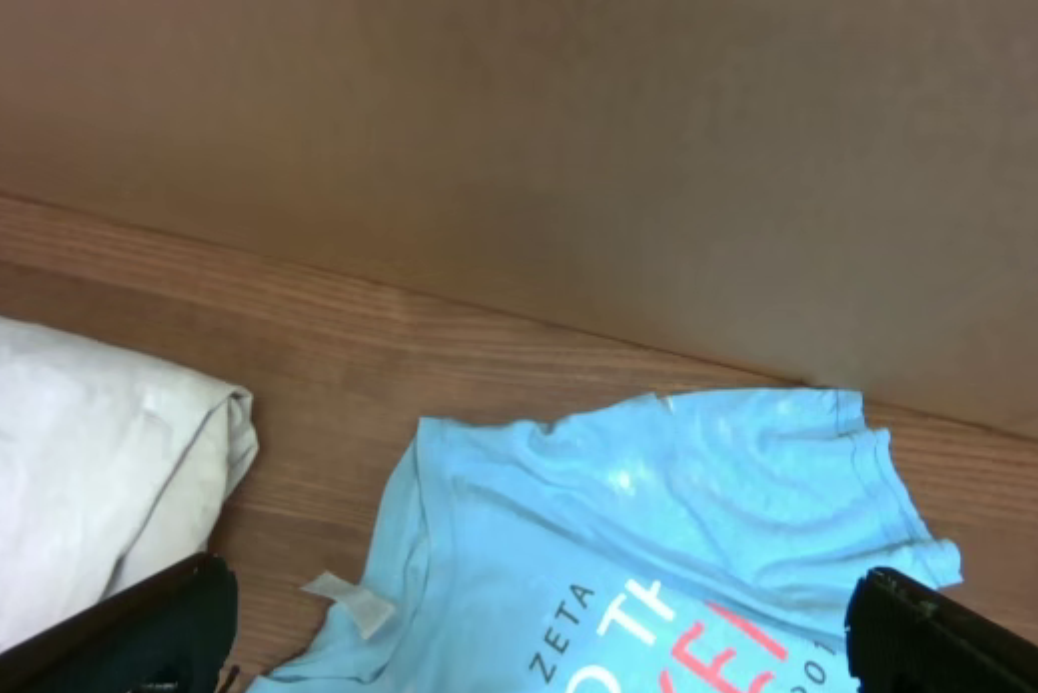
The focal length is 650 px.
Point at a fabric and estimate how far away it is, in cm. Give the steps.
Pixel: (627, 550)
Opposite edges: (370, 554), (957, 554)
Size in the image = 957 − 370 = 587 px
Physical size ≈ 37.5 cm
Distance = focal length × physical size ÷ size in the image = 650 × 37.5 ÷ 587 = 41.5 cm
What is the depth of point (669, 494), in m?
0.423
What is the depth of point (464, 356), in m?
0.444
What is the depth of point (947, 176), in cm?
24.1
